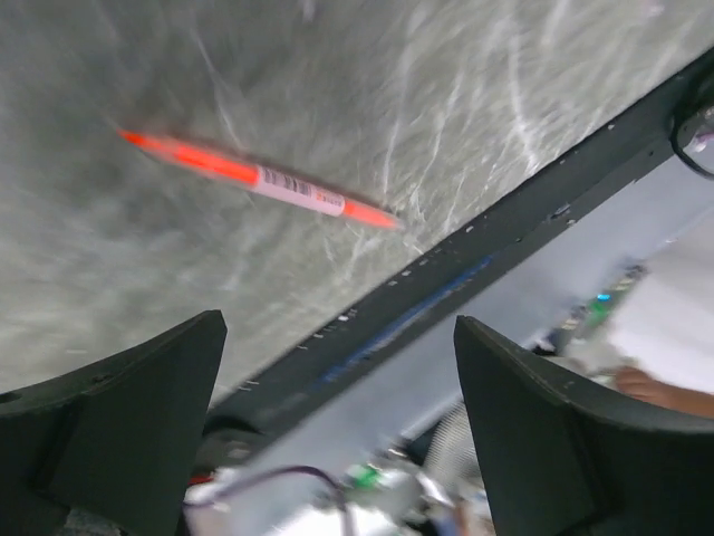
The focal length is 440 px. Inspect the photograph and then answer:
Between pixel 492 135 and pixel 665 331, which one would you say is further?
pixel 665 331

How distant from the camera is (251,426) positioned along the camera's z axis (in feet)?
1.11

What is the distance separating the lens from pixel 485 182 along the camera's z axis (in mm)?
262

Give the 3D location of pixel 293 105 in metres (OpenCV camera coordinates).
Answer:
(-0.021, -0.057, 0.152)

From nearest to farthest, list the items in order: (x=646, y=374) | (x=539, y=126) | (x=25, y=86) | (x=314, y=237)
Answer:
1. (x=25, y=86)
2. (x=314, y=237)
3. (x=539, y=126)
4. (x=646, y=374)

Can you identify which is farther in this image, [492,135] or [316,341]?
[316,341]

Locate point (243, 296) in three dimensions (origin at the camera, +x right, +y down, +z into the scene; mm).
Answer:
(-55, 13, 217)

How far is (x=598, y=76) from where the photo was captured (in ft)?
0.80

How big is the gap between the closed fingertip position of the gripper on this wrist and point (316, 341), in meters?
0.15

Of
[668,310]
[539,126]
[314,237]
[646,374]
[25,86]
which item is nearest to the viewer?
[25,86]

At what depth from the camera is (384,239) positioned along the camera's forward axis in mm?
248

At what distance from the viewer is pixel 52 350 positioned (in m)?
0.17

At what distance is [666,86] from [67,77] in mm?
353

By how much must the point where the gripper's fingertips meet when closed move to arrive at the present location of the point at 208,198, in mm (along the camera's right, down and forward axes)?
(-48, -44, 11)

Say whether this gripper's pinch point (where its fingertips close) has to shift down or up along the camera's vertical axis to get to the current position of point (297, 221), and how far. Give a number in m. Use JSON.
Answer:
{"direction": "up", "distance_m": 0.040}

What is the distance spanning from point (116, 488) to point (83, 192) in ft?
0.30

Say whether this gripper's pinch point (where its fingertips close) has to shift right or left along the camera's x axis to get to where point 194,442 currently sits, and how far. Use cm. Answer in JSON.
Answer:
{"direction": "left", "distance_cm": 4.0}

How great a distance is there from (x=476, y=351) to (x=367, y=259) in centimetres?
14.1

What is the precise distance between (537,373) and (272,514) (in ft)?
2.23

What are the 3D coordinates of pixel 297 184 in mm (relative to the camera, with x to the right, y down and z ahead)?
(-23, -34, 173)

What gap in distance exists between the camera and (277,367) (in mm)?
293

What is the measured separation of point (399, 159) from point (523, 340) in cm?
57.0

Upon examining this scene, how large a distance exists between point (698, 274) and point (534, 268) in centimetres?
98.2

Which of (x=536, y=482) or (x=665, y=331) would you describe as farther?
(x=665, y=331)

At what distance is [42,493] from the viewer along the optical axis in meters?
0.07

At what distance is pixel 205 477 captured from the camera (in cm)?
35.4

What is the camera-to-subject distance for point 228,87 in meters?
0.13
